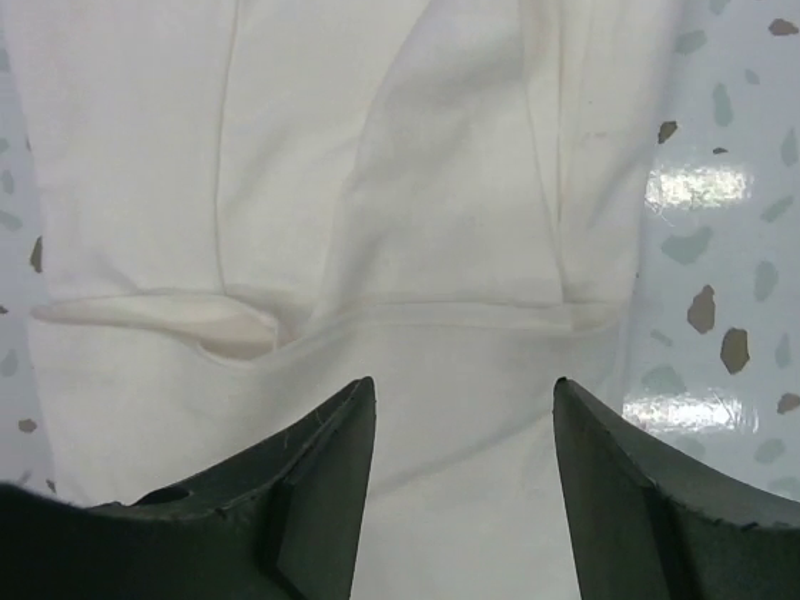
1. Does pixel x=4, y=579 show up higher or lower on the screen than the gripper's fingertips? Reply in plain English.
In the image, pixel x=4, y=579 appears lower than the gripper's fingertips.
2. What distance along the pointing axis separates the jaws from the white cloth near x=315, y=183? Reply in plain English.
About 5.1 inches, forward only.
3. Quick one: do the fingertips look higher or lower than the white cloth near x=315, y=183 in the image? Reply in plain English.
The fingertips are lower in the image.
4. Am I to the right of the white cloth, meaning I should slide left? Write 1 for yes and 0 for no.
1
